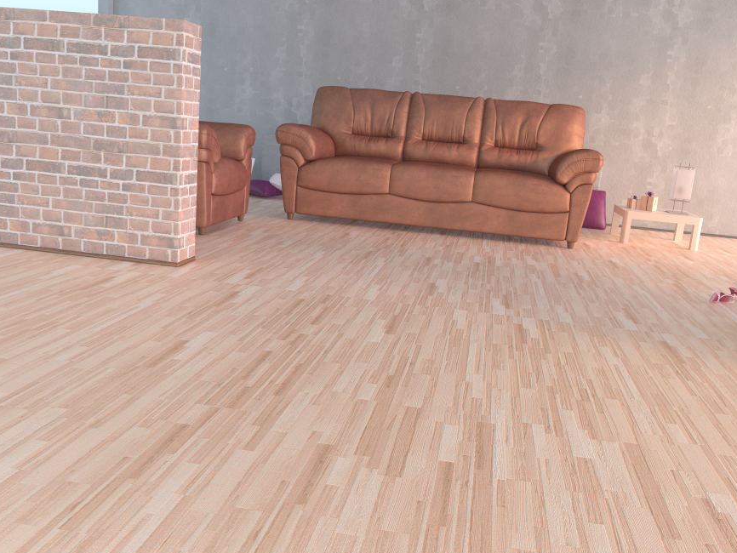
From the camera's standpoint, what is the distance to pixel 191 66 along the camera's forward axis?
3318 millimetres

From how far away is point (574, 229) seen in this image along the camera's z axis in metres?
4.95

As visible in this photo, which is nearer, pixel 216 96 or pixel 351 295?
pixel 351 295

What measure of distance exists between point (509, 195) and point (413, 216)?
0.65 metres

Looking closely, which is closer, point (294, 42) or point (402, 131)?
point (402, 131)

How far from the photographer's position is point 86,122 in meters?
3.35

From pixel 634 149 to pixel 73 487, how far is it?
5.98 meters

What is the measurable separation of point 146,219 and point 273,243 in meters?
0.97

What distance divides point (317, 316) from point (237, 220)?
7.95 ft

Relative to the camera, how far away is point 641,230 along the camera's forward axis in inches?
255

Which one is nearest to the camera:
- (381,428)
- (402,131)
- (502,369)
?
(381,428)

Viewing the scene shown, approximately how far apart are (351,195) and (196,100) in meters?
1.88

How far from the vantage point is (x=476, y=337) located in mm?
2639

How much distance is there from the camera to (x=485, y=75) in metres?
6.54

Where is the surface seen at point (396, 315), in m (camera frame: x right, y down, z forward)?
(0.11, 0.15, 2.86)

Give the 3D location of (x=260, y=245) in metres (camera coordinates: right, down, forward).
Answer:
(-0.59, -0.17, 4.14)

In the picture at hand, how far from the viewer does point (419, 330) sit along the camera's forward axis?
8.75 feet

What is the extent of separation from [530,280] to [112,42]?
87.6 inches

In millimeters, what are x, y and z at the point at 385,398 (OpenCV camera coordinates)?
(44, 320, 1972)

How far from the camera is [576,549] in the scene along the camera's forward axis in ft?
4.30

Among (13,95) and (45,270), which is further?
(13,95)

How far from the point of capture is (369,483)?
1.49 metres

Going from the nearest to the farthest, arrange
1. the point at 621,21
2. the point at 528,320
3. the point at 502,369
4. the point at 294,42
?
the point at 502,369, the point at 528,320, the point at 621,21, the point at 294,42
